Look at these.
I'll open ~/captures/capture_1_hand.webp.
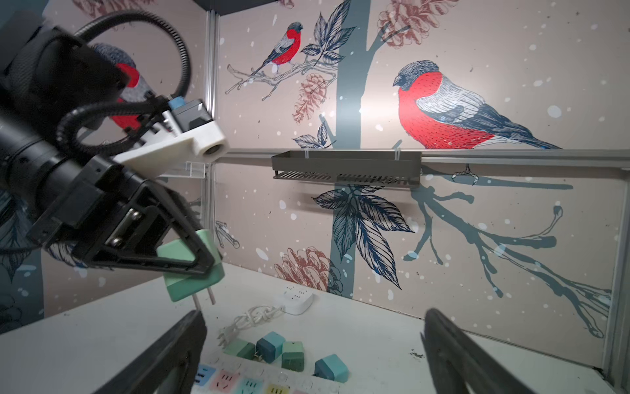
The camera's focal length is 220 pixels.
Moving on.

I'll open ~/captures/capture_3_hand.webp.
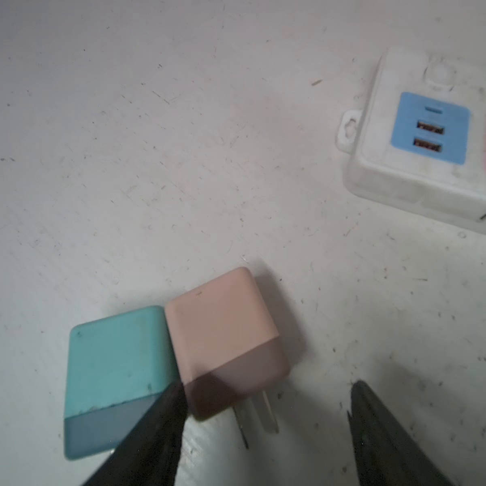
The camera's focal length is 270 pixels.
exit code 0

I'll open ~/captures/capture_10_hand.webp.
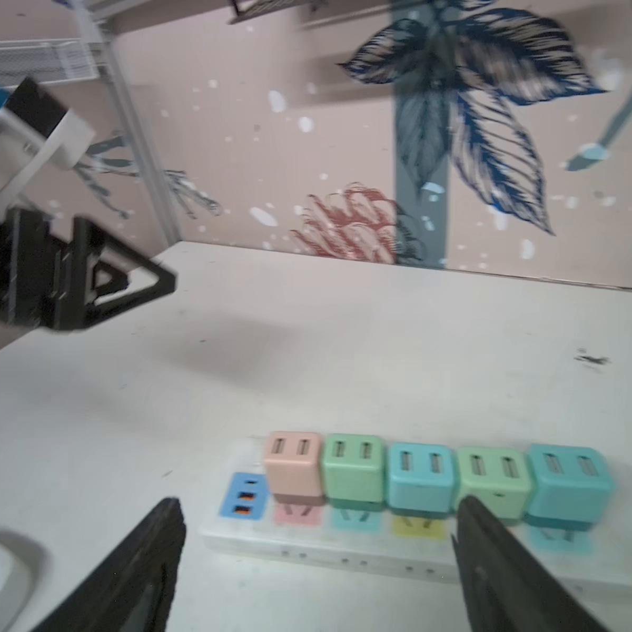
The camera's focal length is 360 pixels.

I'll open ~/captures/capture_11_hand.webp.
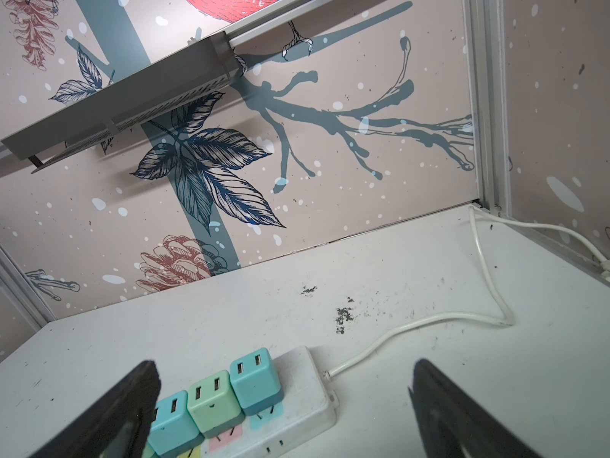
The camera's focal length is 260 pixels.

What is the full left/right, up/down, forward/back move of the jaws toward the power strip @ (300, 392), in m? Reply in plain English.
For the jaws to reach the power strip @ (300, 392), they need to travel 0.018 meters to the right, 0.169 meters down and 0.097 meters forward.
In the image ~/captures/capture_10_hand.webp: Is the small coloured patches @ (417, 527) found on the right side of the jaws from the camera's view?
yes
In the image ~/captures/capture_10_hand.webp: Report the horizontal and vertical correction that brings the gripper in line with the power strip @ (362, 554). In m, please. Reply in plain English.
The horizontal and vertical correction to target the power strip @ (362, 554) is 0.029 meters to the right and 0.147 meters down.
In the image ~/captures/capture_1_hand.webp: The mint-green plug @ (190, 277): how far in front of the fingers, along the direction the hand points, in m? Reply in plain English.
Only counting the approach direction, the mint-green plug @ (190, 277) is forward of the fingertip plane by 0.072 meters.
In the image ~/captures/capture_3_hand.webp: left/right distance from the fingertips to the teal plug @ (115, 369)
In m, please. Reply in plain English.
The lateral shift required before the jaws line up with the teal plug @ (115, 369) is 0.057 meters to the left.
